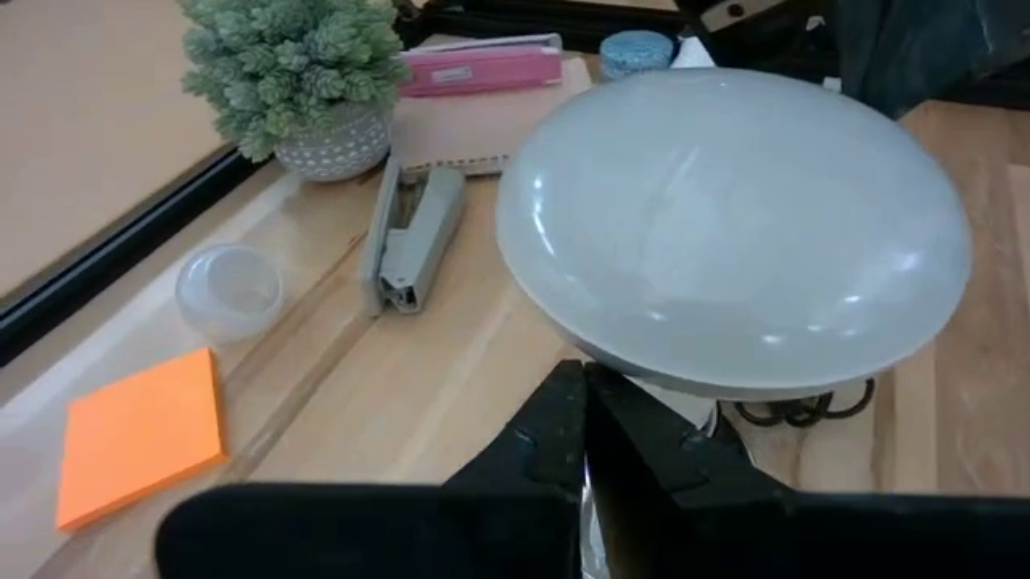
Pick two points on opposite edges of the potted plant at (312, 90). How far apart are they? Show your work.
Actual span ≈ 13.8 cm
Endpoints: (185, 90), (396, 90)
Apparent span = 396 − 185 = 211 px
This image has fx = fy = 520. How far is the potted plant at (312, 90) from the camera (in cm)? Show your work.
Depth = focal length × actual span / apparent span = 520 × 13.8 / 211 = 34.0 cm
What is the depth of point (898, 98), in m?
0.12
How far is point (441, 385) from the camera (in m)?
0.28
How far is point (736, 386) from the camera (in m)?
0.09
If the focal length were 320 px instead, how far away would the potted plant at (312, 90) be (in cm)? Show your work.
Depth = focal length × actual span / apparent span = 320 × 13.8 / 211 = 20.9 cm
